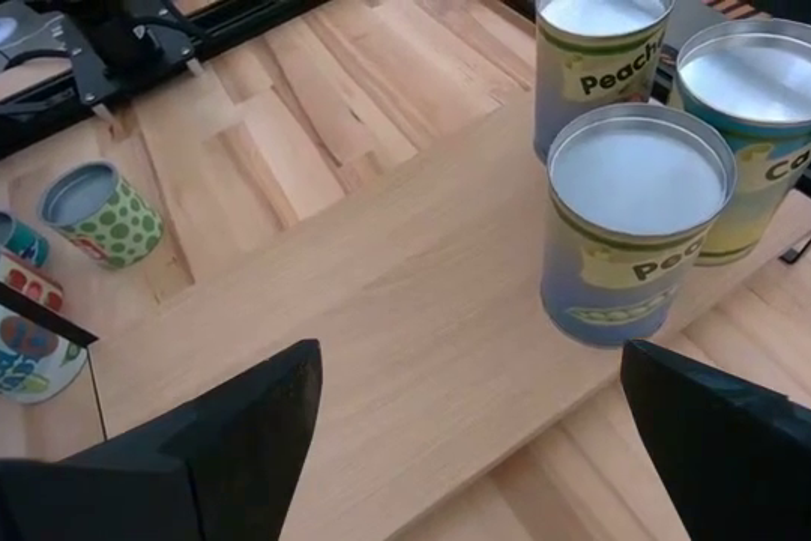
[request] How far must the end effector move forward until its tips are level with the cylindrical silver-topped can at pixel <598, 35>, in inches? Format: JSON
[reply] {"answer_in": 6.3}
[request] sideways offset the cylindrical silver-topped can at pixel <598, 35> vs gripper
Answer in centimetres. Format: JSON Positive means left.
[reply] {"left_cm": -6.8}
